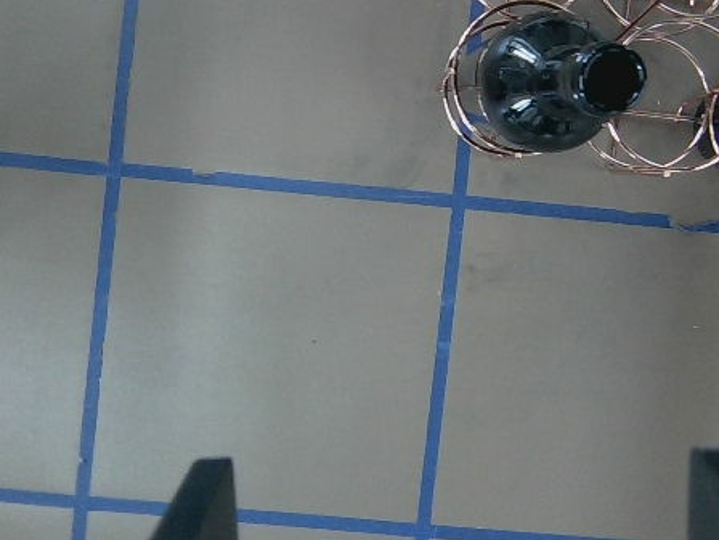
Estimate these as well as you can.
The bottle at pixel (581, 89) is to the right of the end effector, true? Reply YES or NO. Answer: YES
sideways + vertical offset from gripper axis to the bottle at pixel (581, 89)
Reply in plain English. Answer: To center the bottle at pixel (581, 89) on the tool axis, the gripper moves 2.2 inches to the right and 3.3 inches up.
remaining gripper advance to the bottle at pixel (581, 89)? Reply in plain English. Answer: Along the tool axis, the bottle at pixel (581, 89) sits beyond the tool tip by 5.1 inches.
